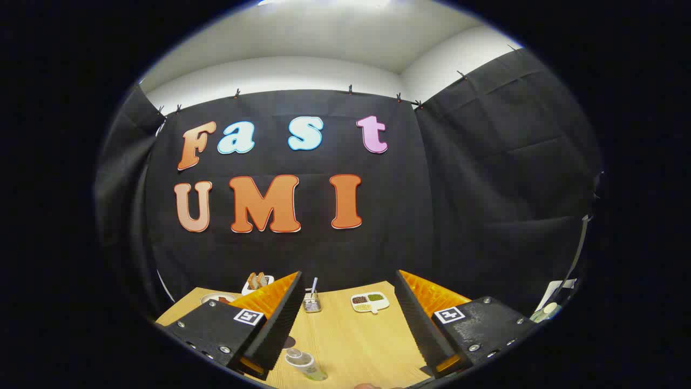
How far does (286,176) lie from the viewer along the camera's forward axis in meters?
0.78

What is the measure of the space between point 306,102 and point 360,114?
0.33 meters

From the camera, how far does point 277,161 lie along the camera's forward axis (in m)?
0.78

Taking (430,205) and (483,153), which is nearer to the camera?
(483,153)

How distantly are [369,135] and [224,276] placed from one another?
1177 mm

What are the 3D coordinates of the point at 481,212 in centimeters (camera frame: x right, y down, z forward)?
(66.2, 6.4, 71.5)

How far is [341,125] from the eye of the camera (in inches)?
35.34

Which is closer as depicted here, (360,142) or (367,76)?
(360,142)

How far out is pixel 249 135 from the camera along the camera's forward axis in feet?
2.49

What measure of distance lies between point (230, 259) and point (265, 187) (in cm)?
44.7

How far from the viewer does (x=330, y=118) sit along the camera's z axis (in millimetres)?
885

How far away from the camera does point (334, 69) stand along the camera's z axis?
3.864ft

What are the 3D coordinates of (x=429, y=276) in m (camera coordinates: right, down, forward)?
(0.508, 0.546, 0.952)

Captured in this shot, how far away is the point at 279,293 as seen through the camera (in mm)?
103

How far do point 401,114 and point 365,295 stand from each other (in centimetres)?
125.4

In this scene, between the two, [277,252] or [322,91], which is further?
[322,91]

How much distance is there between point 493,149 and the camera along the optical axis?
629mm

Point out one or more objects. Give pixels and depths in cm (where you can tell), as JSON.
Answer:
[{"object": "plate", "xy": [218, 297], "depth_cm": 52.0}, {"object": "clear bottle", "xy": [305, 363]}, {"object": "wooden table", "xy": [350, 337]}]
